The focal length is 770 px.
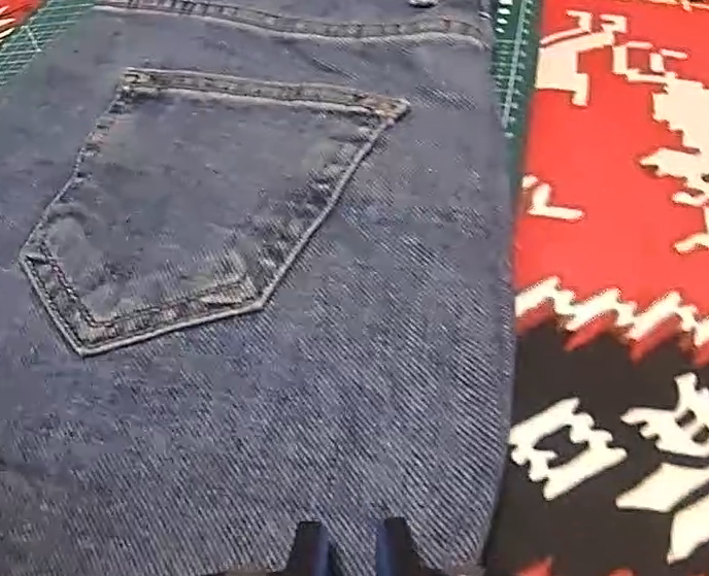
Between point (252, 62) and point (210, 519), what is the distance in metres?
0.181

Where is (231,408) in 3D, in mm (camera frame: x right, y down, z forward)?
(-32, 31, 193)

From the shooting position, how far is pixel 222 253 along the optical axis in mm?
228

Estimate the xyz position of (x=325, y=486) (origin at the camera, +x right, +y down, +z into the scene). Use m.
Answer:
(-0.007, 0.046, 0.174)

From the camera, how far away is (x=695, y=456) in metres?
0.179

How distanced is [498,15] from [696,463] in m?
0.231

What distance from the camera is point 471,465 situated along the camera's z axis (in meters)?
0.173

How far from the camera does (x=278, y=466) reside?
180mm

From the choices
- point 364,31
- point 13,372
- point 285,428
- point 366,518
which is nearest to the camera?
point 366,518

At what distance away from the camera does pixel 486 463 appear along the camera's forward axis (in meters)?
0.173

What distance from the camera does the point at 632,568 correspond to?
0.534 ft

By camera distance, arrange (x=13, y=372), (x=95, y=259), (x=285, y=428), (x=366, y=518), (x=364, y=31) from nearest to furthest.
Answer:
1. (x=366, y=518)
2. (x=285, y=428)
3. (x=13, y=372)
4. (x=95, y=259)
5. (x=364, y=31)

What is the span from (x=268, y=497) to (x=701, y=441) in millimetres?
112

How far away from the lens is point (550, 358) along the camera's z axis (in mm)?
207

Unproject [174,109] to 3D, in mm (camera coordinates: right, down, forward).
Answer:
(-66, -67, 275)

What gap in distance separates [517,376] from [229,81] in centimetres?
15.6

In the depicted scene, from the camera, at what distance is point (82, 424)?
0.198m

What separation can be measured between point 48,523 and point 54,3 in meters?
0.358

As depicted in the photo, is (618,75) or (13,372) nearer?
(13,372)

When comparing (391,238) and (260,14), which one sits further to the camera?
(260,14)

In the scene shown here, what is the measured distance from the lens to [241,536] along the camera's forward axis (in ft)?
0.555

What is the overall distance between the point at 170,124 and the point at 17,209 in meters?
0.065

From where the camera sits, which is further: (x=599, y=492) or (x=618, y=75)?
(x=618, y=75)
